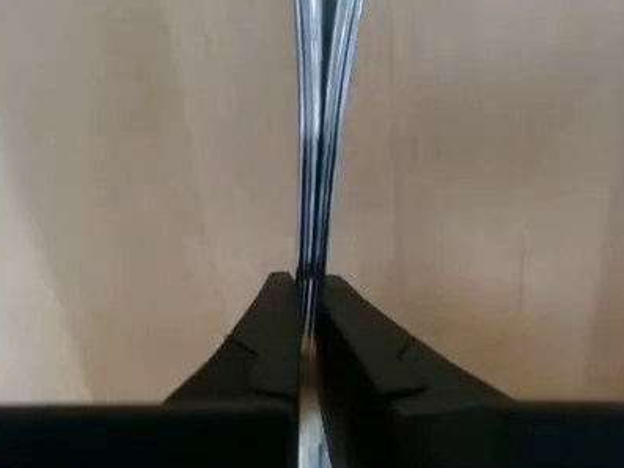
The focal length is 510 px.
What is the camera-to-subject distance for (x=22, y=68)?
4.36 inches

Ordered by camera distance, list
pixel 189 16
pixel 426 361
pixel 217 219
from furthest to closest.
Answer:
pixel 217 219
pixel 189 16
pixel 426 361

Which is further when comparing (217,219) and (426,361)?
(217,219)

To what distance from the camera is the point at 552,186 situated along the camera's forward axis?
4.81 inches

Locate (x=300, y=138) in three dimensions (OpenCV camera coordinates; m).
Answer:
(-0.003, -0.021, 0.114)

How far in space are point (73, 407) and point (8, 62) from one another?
0.105 metres

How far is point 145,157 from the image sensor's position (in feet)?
0.395

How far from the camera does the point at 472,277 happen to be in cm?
13.3

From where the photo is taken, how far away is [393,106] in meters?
0.114

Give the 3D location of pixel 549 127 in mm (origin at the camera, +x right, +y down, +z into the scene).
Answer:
(51, -23, 116)

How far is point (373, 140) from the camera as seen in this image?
118mm

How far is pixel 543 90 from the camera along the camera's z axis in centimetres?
11.3

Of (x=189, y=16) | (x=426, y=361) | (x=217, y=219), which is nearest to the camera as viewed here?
(x=426, y=361)

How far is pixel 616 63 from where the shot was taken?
11.0 cm

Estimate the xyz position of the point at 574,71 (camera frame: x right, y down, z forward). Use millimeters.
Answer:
(54, -34, 111)

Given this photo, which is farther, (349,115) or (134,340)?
(134,340)

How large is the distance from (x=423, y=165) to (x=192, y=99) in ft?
0.179

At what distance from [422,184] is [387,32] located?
1.38 inches

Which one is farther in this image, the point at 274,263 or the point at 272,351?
the point at 274,263

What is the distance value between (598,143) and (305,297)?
2.90 inches

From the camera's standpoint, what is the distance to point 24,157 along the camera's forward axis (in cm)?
12.1

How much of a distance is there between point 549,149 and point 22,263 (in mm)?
135

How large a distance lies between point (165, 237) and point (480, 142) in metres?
0.079
